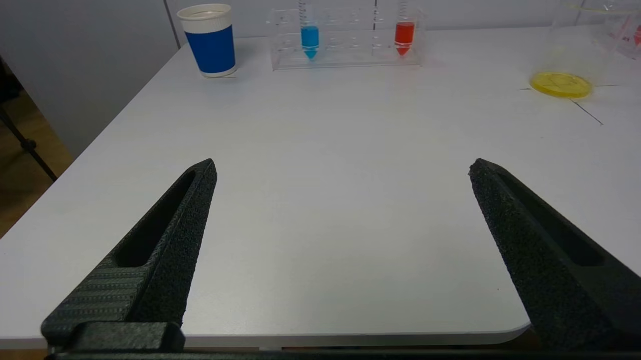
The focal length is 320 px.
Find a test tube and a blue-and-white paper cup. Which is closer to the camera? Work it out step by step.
Test tube: pixel (310, 38), depth ≈ 50.9 cm
Blue-and-white paper cup: pixel (206, 19), depth ≈ 45.7 cm
Depths: 45.7 < 50.9
Answer: blue-and-white paper cup
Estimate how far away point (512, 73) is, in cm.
49.4
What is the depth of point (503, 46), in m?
0.584
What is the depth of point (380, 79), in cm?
49.3
